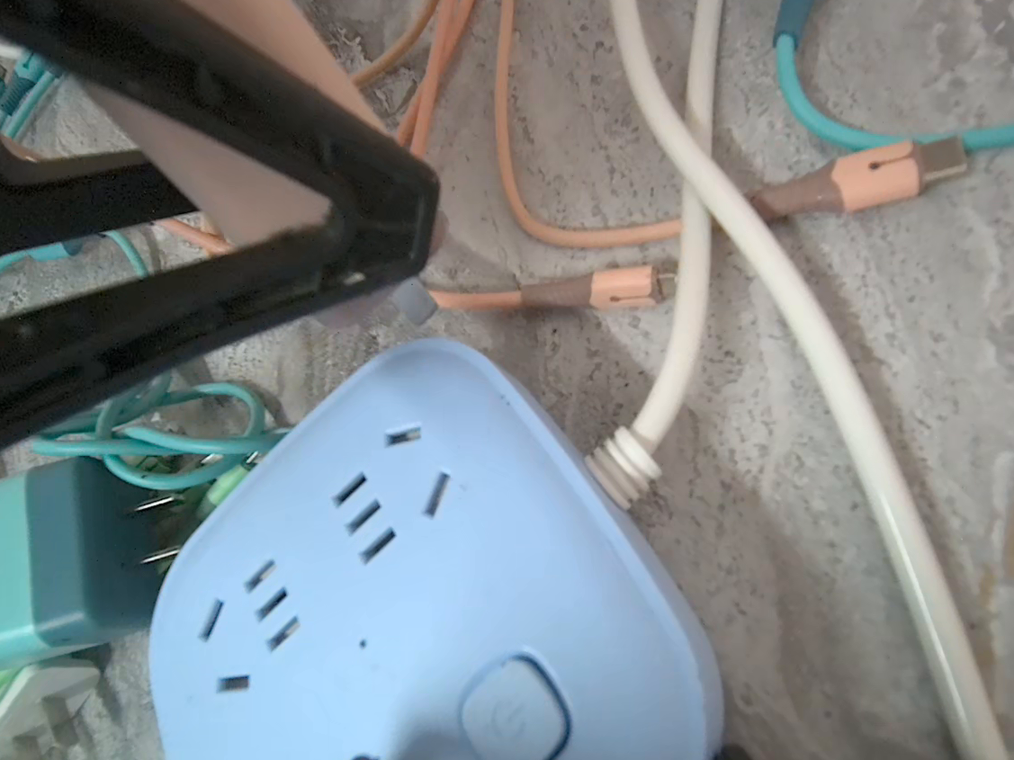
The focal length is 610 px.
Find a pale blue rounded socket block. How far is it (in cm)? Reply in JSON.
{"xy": [439, 628], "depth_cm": 10.2}
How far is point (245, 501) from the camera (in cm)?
12.5
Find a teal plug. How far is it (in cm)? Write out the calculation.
Position in the image: (9, 571)
Edges: (5, 478), (50, 657)
Size in pixels = √((50 - 5)² + (657 - 478)²) = 185 px
Actual size ≈ 4.1 cm
Depth = focal length · actual size / size in pixels = 610 · 4.1 / 185 = 13.5 cm
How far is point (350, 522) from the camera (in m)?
0.11
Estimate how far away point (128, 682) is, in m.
0.17
